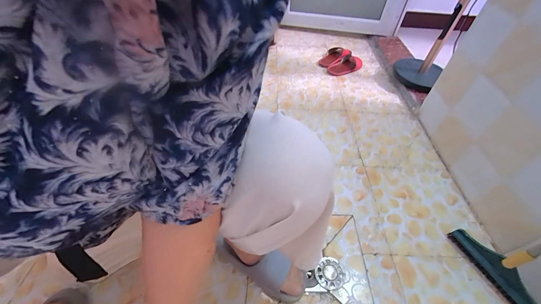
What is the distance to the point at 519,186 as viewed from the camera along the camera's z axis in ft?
2.33

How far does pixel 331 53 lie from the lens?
1.22 meters

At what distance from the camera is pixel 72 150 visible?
13.1cm

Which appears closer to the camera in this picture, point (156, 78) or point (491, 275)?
point (156, 78)

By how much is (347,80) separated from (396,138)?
377 millimetres

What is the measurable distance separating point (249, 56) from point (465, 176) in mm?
912

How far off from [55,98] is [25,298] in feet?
2.28

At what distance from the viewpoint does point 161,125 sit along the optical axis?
0.17 meters

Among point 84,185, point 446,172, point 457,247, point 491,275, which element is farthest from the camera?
point 446,172

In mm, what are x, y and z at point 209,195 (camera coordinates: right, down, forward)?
(-51, 36, 200)

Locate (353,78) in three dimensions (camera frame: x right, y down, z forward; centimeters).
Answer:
(40.2, -35.5, 116.4)

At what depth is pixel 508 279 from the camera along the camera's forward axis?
0.59m

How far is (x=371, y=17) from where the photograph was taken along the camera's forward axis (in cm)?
116.4

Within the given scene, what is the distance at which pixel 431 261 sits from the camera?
25.59 inches

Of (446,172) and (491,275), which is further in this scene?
(446,172)

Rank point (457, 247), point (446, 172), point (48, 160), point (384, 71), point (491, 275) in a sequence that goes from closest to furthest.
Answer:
point (48, 160)
point (491, 275)
point (457, 247)
point (446, 172)
point (384, 71)

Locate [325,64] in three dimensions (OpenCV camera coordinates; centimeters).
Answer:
(27.3, -43.4, 119.4)

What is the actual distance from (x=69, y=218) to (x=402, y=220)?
79.3cm

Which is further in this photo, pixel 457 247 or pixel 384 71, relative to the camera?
pixel 384 71

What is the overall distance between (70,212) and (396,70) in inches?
50.77

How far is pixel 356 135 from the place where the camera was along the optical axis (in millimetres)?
937

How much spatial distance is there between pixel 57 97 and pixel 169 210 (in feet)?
0.41

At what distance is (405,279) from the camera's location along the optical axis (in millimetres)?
612
